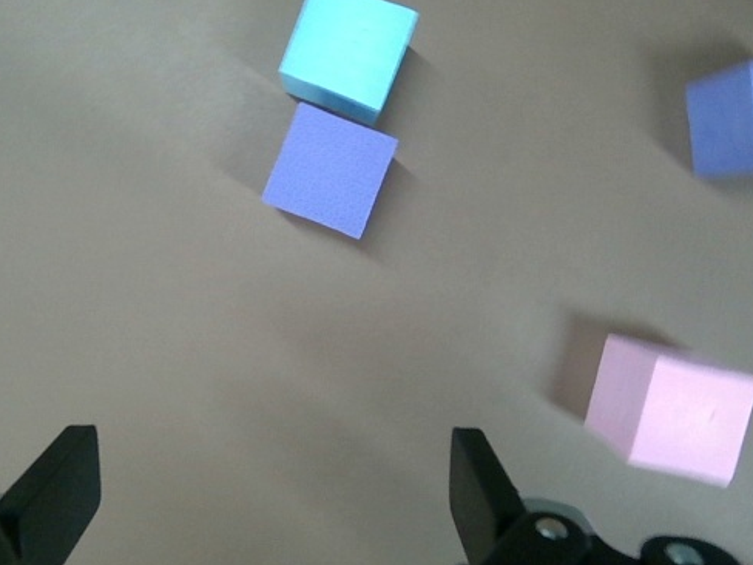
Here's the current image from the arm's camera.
To guide a person at the camera from the purple foam cube located at x=744, y=108 to the purple block located at x=329, y=173, do I say go left or right?

left

If you listed the objects in the order a Hebrew reader scans a line, which comes last, the light blue block located at x=349, y=39 or the pink block located at x=671, y=412?

the light blue block

Seen from the camera, would moving rightward make the gripper's sideways miss of the pink block located at x=671, y=412 worse?

no

Splitting the picture with one vertical line so the purple block located at x=329, y=173 and the purple foam cube located at x=744, y=108 land on different sides, which side gets the purple foam cube located at x=744, y=108: right or left?

right

